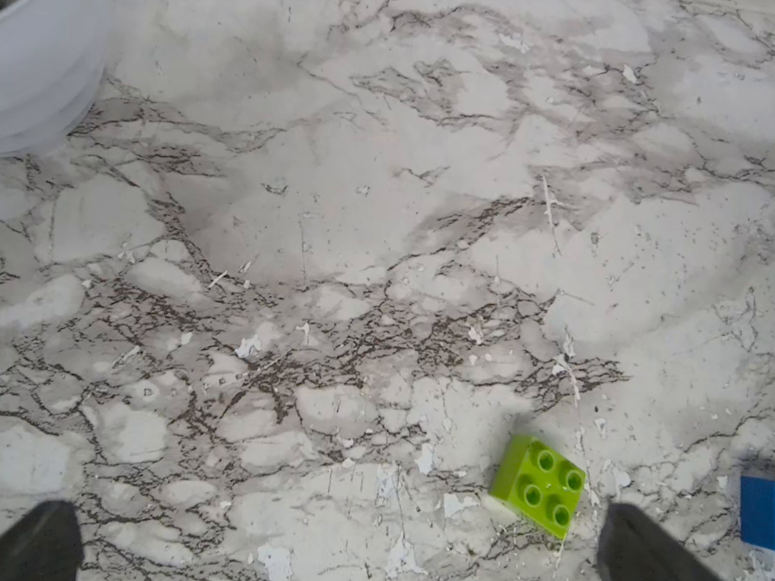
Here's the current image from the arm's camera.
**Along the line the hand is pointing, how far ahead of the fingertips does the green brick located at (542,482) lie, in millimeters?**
Approximately 109 mm.

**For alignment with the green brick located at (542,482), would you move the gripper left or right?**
Right.

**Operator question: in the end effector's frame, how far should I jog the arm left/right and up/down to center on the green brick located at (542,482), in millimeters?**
99 mm right, 126 mm down.

